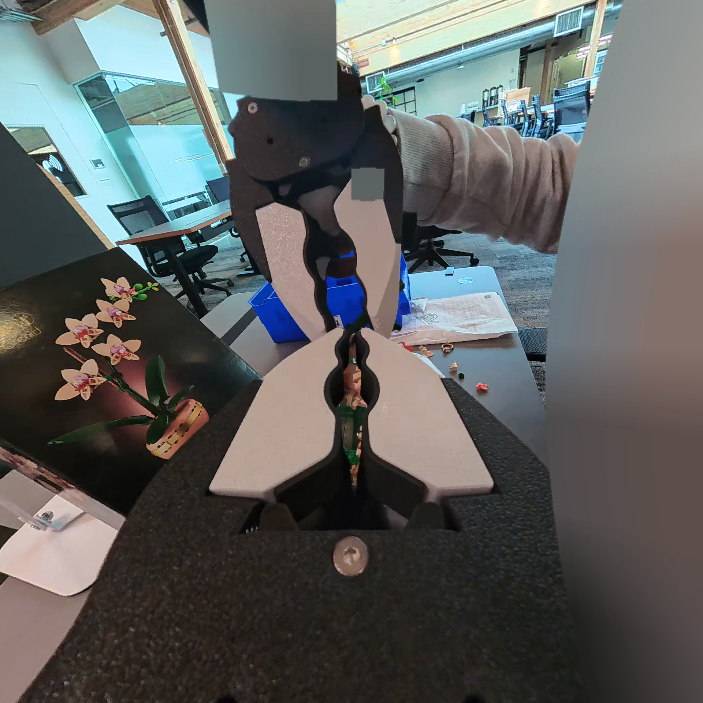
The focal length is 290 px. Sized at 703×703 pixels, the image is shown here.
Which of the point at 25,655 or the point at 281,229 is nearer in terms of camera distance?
the point at 281,229

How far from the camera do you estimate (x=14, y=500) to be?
40.7cm

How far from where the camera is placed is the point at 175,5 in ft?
10.936

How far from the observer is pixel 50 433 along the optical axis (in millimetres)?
227

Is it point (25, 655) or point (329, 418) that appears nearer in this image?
point (329, 418)

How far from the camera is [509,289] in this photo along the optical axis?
77.98 inches

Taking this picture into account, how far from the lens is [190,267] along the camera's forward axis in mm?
2725

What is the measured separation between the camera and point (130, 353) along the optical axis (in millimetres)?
286

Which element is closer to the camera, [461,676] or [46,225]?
[461,676]

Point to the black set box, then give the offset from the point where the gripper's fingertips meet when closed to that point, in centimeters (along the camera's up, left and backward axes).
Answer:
[114,361], offset (-1.8, 22.1, -13.0)

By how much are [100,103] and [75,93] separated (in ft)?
0.991

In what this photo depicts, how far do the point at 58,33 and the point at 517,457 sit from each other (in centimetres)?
654.4

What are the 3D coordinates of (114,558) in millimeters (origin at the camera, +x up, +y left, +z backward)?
(-37, 43, -53)

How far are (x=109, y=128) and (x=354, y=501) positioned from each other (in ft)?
20.843

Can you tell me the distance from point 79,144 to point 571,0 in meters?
7.513

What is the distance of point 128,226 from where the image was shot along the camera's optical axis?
263.5cm

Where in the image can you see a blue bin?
(281, 315)

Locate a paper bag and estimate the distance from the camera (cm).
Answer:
(456,312), 55.9 cm

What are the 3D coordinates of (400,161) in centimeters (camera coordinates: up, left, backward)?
(9.7, -2.5, -15.0)

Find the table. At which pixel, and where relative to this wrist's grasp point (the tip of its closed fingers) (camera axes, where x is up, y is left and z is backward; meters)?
(494, 365), offset (-0.029, -0.207, -0.282)

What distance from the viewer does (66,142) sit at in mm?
3963
